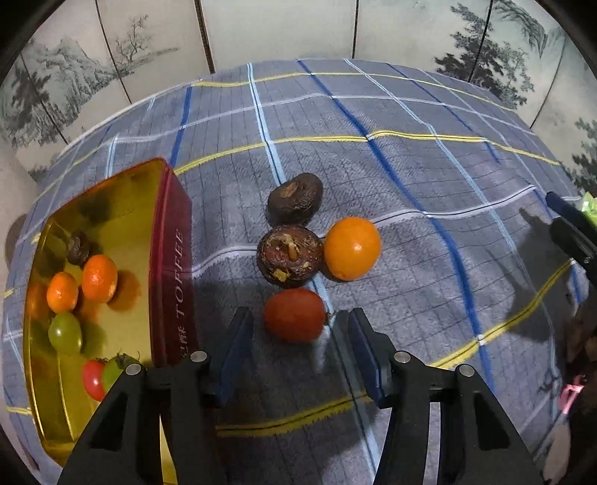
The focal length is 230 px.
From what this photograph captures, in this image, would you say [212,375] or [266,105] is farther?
[266,105]

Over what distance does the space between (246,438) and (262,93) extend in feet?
1.244

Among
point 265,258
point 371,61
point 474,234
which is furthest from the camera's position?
point 371,61

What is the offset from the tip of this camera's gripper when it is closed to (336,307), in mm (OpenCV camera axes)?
(23, -1, 6)

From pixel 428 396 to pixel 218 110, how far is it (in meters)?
0.343

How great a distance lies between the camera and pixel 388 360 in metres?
0.069

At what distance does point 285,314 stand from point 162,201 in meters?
0.101

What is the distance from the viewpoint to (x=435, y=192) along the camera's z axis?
177 millimetres

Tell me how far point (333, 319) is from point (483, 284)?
12.5 centimetres

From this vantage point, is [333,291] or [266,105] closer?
[333,291]

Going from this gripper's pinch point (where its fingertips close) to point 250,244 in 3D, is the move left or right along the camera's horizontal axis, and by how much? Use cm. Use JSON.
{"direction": "left", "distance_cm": 3.3}

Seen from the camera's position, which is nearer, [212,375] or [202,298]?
[212,375]

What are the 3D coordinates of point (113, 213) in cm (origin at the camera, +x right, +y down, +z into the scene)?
(-18.1, -3.8, 16.7)

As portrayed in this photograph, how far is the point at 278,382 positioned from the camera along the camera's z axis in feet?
0.375

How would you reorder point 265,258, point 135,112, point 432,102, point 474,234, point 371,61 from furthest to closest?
point 371,61, point 135,112, point 432,102, point 474,234, point 265,258

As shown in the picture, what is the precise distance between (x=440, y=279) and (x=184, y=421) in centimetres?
16.5

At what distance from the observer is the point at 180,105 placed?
0.831ft

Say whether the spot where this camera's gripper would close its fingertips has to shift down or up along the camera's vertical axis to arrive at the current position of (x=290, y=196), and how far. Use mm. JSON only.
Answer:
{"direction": "up", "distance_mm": 71}

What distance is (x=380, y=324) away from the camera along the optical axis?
0.130 m

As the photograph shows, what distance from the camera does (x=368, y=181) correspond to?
0.591 ft

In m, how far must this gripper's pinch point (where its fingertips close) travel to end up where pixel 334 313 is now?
0.022

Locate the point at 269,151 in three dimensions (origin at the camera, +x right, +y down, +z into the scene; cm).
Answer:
(-2.7, -9.3, 19.6)

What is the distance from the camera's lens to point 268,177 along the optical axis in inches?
7.17

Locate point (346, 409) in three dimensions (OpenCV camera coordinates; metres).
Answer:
(0.027, 0.090, 0.108)

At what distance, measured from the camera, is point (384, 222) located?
0.161 m

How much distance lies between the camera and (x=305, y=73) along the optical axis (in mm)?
308

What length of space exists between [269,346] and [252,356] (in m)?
0.012
